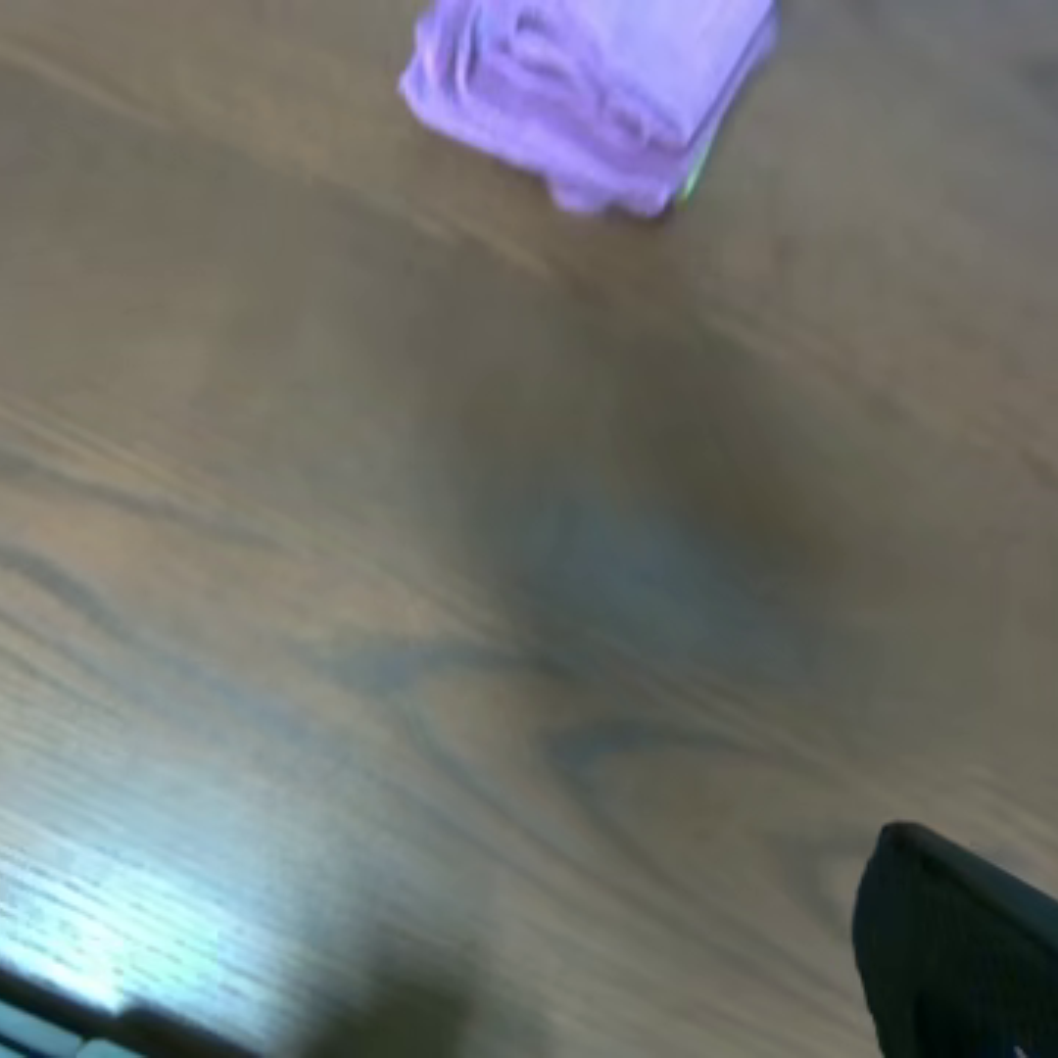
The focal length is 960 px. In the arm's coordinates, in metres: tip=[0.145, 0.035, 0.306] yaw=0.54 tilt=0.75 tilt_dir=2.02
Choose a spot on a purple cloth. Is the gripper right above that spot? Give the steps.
Purple cloth: at (586, 86)
Spot straight below the gripper: (347, 824)
Gap right in the picture: about 0.104 m
Gap up in the picture: about 0.339 m
Picture right, in the arm's axes = (cos(yaw), sin(yaw)) = (cos(0.54), sin(0.54)) = (0.858, 0.514)
Picture up, in the arm's axes = (-sin(yaw), cos(yaw)) = (-0.514, 0.858)
Move = gap right * picture right + gap up * picture up = 0.104 * (0.858, 0.514) + 0.339 * (-0.514, 0.858) = (-0.085, 0.344) m
Target = tip + move = (0.145, 0.035) + (-0.085, 0.344) = (0.060, 0.379) m
Distance to move = sqrt((-0.085)^2 + 0.344^2) = 0.354 m
Lined up (within 0.02 m)? 0.354 >= 0.02, so no
